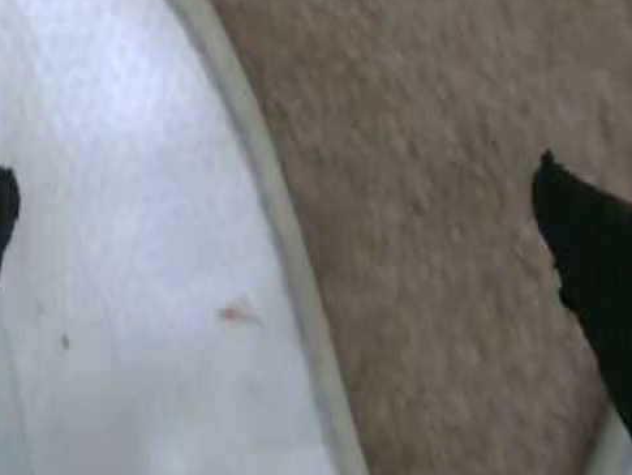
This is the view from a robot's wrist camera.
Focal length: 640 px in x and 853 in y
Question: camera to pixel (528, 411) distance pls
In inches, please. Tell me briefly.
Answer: Pixel (528, 411) is at a depth of 7.3 inches.

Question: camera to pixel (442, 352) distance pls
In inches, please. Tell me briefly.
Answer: Pixel (442, 352) is at a depth of 7.1 inches.

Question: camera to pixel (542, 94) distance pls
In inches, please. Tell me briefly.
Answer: Pixel (542, 94) is at a depth of 6.5 inches.

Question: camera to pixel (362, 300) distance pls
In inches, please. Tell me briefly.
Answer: Pixel (362, 300) is at a depth of 7.0 inches.

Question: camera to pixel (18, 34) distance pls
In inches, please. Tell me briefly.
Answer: Pixel (18, 34) is at a depth of 5.0 inches.

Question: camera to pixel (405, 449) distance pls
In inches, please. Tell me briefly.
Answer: Pixel (405, 449) is at a depth of 7.3 inches.

